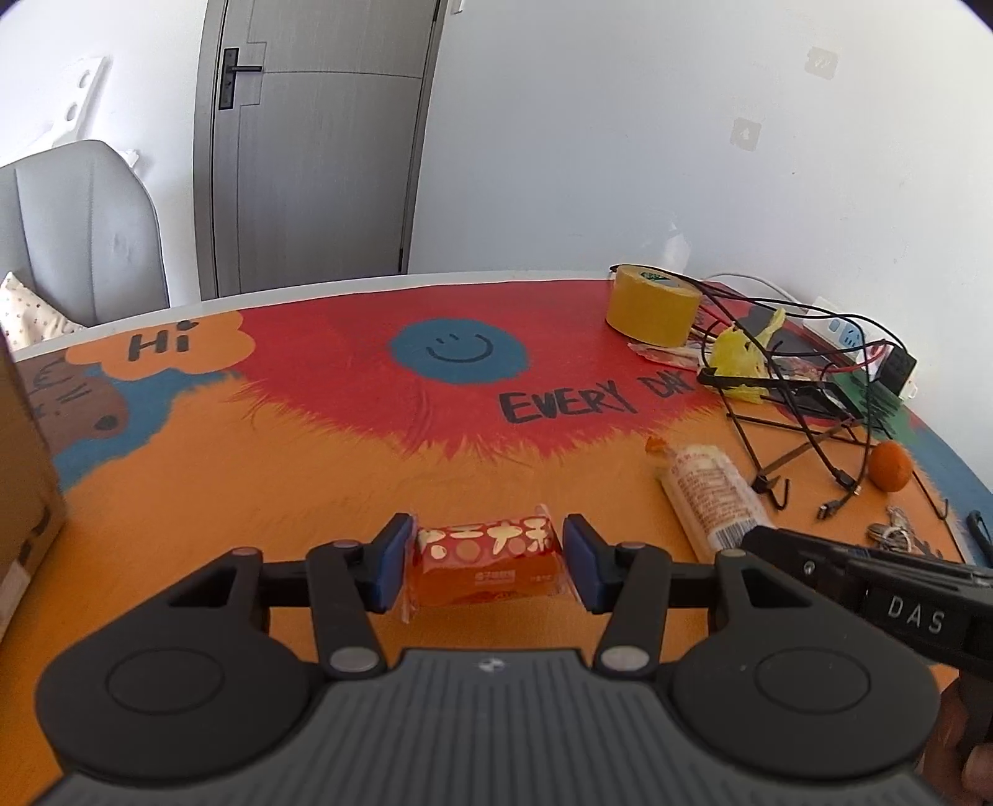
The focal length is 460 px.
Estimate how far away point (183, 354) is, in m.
0.262
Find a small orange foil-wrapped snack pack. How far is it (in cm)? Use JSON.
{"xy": [508, 558], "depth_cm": 13.0}
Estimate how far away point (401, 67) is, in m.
1.352
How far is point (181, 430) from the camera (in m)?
0.208
